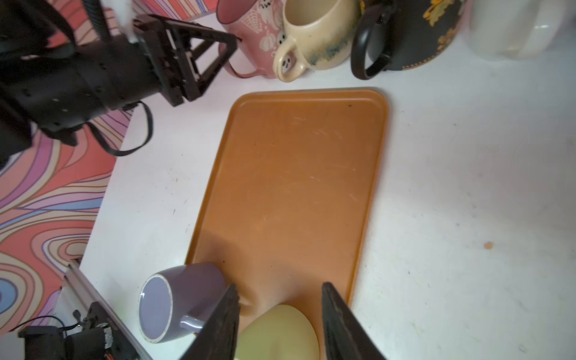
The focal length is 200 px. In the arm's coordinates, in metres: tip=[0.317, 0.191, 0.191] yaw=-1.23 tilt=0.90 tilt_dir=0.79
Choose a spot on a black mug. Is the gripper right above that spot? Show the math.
Black mug: pixel (405, 30)
Going straight down, the gripper lands at: (342, 266)
Error right in the image ~ 0.098 m
Error up in the image ~ 0.219 m
Image right, in the arm's axes = (cos(yaw), sin(yaw)) = (cos(-1.23), sin(-1.23)) = (0.334, -0.942)
Image up, in the arm's axes = (-sin(yaw), cos(yaw)) = (0.942, 0.334)
Move = error right * image right + error up * image up = 0.098 * (0.334, -0.942) + 0.219 * (0.942, 0.334) = (0.239, -0.019) m
Goal = tip + move = (0.317, 0.191) + (0.239, -0.019) = (0.556, 0.172) m
Length of the move = sqrt(0.239**2 + (-0.019)**2) = 0.240 m
Lined up (within 0.02 m)? 0.240 >= 0.02, so no
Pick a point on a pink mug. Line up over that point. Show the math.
Pink mug: pixel (250, 19)
Going straight down, the gripper lands at: (342, 266)
Error right in the image ~ -0.064 m
Error up in the image ~ 0.281 m
Image right, in the arm's axes = (cos(yaw), sin(yaw)) = (cos(-1.23), sin(-1.23)) = (0.334, -0.942)
Image up, in the arm's axes = (-sin(yaw), cos(yaw)) = (0.942, 0.334)
Move = error right * image right + error up * image up = -0.064 * (0.334, -0.942) + 0.281 * (0.942, 0.334) = (0.243, 0.154) m
Goal = tip + move = (0.317, 0.191) + (0.243, 0.154) = (0.560, 0.345) m
Length of the move = sqrt(0.243**2 + 0.154**2) = 0.288 m
Lined up already (within 0.02 m)? 0.288 >= 0.02, so no
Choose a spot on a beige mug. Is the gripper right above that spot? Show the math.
Beige mug: pixel (319, 21)
Going straight down, the gripper lands at: (342, 266)
Error right in the image ~ 0.016 m, after correcting for the viewing angle (in raw pixels, the point is left of the landing spot)
Error up in the image ~ 0.252 m
Image right, in the arm's axes = (cos(yaw), sin(yaw)) = (cos(-1.23), sin(-1.23)) = (0.334, -0.942)
Image up, in the arm's axes = (-sin(yaw), cos(yaw)) = (0.942, 0.334)
Move = error right * image right + error up * image up = 0.016 * (0.334, -0.942) + 0.252 * (0.942, 0.334) = (0.243, 0.069) m
Goal = tip + move = (0.317, 0.191) + (0.243, 0.069) = (0.560, 0.260) m
Length of the move = sqrt(0.243**2 + 0.069**2) = 0.253 m
Lined up (within 0.02 m)? 0.253 >= 0.02, so no
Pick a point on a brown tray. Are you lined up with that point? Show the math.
Brown tray: pixel (283, 218)
Going straight down, the gripper lands at: (342, 266)
Error right in the image ~ -0.078 m
Error up in the image ~ 0.058 m
Image right, in the arm's axes = (cos(yaw), sin(yaw)) = (cos(-1.23), sin(-1.23)) = (0.334, -0.942)
Image up, in the arm's axes = (-sin(yaw), cos(yaw)) = (0.942, 0.334)
Move = error right * image right + error up * image up = -0.078 * (0.334, -0.942) + 0.058 * (0.942, 0.334) = (0.029, 0.093) m
Goal = tip + move = (0.317, 0.191) + (0.029, 0.093) = (0.346, 0.284) m
Length of the move = sqrt(0.029**2 + 0.093**2) = 0.097 m
Lined up (within 0.02 m)? 0.097 >= 0.02, so no
